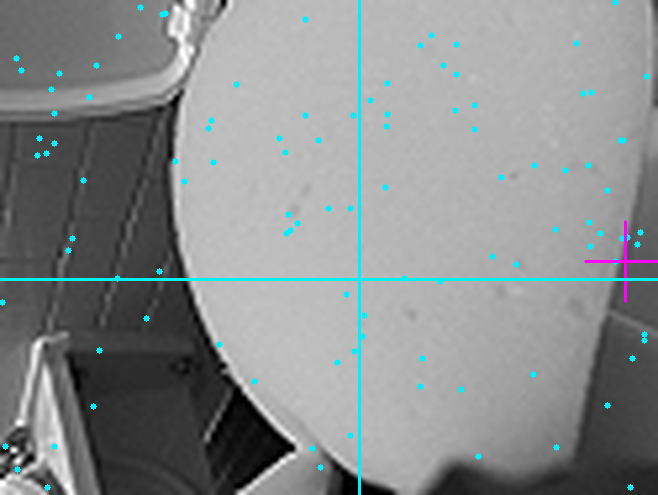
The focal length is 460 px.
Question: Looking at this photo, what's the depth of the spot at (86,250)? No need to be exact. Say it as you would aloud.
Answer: six hundred eighty-three millimetres

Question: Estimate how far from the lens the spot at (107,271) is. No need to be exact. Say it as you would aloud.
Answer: seven hundred twenty-four millimetres

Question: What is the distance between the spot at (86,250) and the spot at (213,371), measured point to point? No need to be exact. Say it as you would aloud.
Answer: four hundred thirty-three millimetres

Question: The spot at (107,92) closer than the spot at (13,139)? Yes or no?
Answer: yes

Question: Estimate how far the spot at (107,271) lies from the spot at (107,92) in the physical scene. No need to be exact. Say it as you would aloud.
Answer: five hundred seventeen millimetres

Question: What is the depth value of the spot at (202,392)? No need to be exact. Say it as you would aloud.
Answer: one thousand twenty-eight millimetres

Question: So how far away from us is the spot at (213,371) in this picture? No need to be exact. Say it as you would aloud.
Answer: one thousand three millimetres

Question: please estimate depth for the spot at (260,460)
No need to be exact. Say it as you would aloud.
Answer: nine hundred sixty-nine millimetres

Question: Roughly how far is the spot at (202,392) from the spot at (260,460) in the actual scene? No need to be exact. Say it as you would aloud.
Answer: one hundred ninety-eight millimetres

